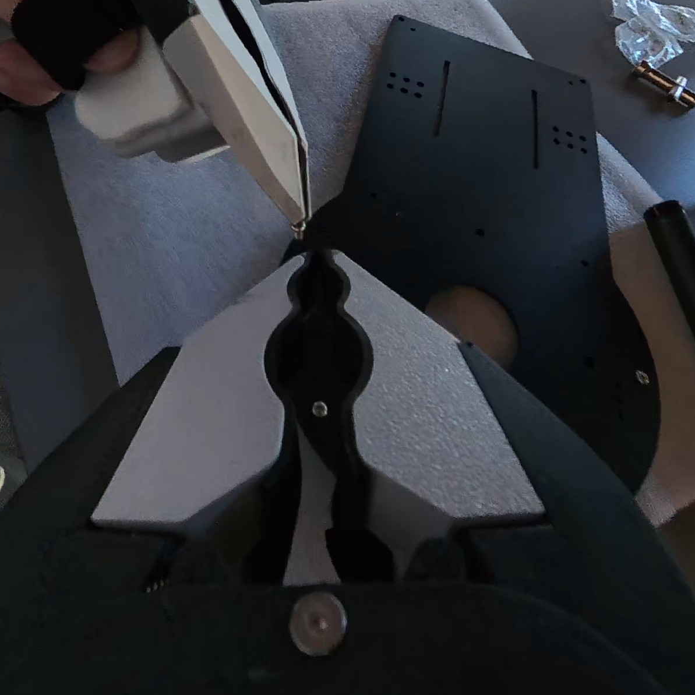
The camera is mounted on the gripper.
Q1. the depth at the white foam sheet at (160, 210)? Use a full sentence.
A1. From where the picture was taken, the white foam sheet at (160, 210) is about 18.6cm away.

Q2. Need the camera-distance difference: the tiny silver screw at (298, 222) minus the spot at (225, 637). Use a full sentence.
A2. The depth gap between the spot at (225, 637) and the farther tiny silver screw at (298, 222) is 10.1cm.

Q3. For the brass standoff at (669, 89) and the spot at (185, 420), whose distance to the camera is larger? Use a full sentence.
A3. Of the brass standoff at (669, 89) and the spot at (185, 420), the one sitting further away is the brass standoff at (669, 89).

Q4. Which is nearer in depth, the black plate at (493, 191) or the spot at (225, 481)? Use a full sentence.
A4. Of the black plate at (493, 191) and the spot at (225, 481), the one in front from the camera's view is the spot at (225, 481).

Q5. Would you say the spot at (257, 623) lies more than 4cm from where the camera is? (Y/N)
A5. Y.

